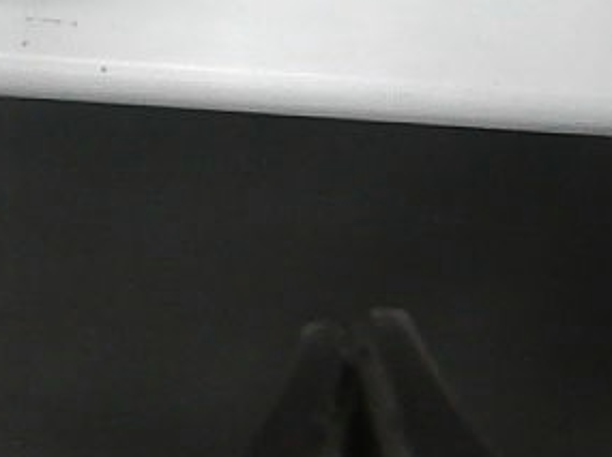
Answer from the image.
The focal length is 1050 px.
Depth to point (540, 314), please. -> Roughly 1105 millimetres.
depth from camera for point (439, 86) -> I'd estimate 392 millimetres.
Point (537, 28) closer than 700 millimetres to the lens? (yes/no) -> Yes
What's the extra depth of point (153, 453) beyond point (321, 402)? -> Close to 984 millimetres.
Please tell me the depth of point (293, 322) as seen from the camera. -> 1114 millimetres.
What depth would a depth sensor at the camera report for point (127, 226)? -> 1153 millimetres from the camera.
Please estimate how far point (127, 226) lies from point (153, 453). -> Looks like 238 millimetres.
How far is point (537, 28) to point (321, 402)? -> Straight line: 330 millimetres.
